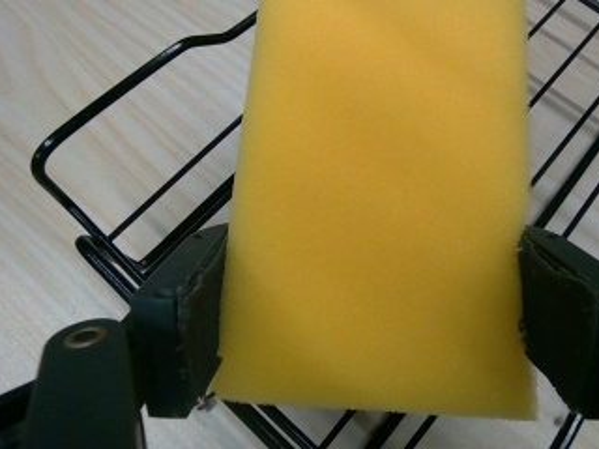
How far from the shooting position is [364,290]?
0.291 ft

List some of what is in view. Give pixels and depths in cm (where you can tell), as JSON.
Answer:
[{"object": "wire rack", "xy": [113, 225]}, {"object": "yellow sponge", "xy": [386, 197], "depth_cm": 9.1}]

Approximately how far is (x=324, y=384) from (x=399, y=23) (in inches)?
3.34

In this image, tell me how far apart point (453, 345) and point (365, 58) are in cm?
6.8

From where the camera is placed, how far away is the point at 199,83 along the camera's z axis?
0.186 m

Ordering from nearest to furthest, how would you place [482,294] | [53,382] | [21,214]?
[53,382]
[482,294]
[21,214]

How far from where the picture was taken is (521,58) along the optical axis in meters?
0.093

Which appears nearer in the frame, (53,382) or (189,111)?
(53,382)

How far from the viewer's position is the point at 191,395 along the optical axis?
0.073 m

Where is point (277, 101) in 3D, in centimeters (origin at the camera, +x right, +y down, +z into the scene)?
(-0.5, -2.9, 9.6)

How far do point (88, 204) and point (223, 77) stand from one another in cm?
7.9

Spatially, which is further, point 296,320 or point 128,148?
point 128,148

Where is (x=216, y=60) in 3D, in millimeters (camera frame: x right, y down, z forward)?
(-38, -75, 189)

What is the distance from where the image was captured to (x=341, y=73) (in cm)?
9.5

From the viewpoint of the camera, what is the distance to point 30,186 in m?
0.173

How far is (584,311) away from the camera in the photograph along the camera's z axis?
64 mm

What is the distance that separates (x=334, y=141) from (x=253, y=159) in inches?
0.75

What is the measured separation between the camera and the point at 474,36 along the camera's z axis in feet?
0.305
